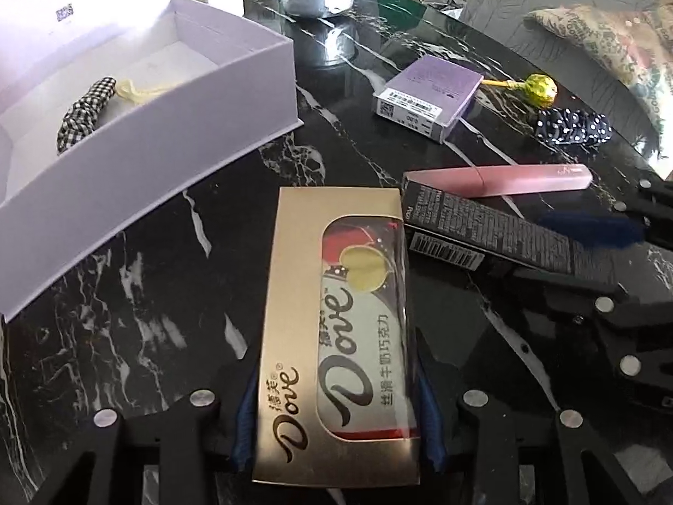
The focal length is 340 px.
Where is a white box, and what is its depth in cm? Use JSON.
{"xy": [234, 73], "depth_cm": 14.1}
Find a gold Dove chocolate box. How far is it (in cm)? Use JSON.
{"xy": [335, 384], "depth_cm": 8.4}
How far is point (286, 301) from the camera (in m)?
0.096
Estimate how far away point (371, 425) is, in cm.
7.8
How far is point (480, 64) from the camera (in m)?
0.257
